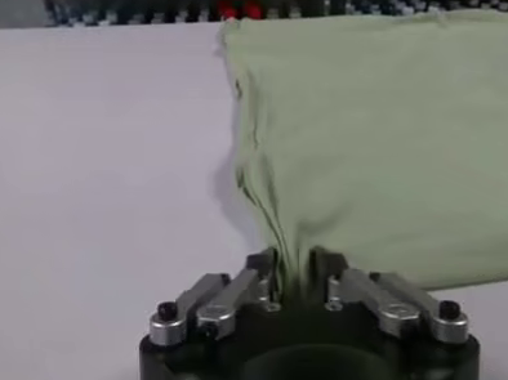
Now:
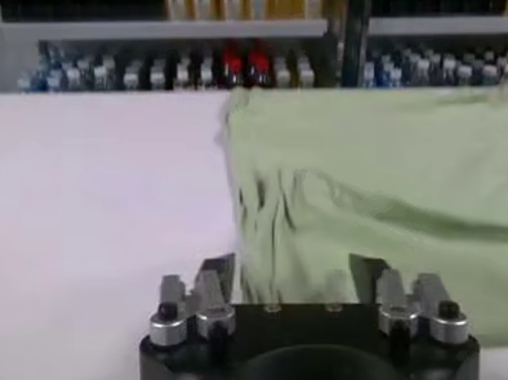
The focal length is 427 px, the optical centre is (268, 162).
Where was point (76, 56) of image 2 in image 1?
[81, 11]
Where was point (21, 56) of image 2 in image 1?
[29, 11]
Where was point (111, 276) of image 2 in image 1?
[122, 135]
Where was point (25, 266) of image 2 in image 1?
[61, 131]
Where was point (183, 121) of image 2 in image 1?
[175, 45]
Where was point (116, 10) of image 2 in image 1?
out of view
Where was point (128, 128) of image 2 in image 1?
[130, 50]
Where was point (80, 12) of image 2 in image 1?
out of view
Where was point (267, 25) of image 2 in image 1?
out of view
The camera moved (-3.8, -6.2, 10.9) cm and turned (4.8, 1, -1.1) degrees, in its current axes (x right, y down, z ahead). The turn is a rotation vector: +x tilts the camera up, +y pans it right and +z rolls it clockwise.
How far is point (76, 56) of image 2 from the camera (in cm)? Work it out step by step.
In image 1: (81, 11)
Lens distortion: small
With the camera's turn undone = (81, 11) rotated by (-4.8, -1, 1.1) degrees = (80, 46)
Parallax in y = 46 - 56 = -10 px
Pixels from centre = 46 - 162 = -116 px
Depth = (focal length · move down - pixels from centre · move ahead) / parallax = (427 · (-6.2) - (-116) · 10.9) / (-10) = (-2647.4 - (-1264.4)) / (-10) = -1383 / (-10) = 138.3 cm
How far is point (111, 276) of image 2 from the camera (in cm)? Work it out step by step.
In image 1: (122, 135)
Lens distortion: small
With the camera's turn undone = (122, 135) rotated by (-4.8, -1, 1.1) degrees = (114, 168)
Parallax in y = 168 - 276 = -108 px
Pixels from centre = 168 - 162 = 6 px
Depth = (focal length · move down - pixels from centre · move ahead) / parallax = (427 · (-6.2) - 6 · 10.9) / (-108) = (-2647.4 - 65.4) / (-108) = -2712.8 / (-108) = 25.1 cm
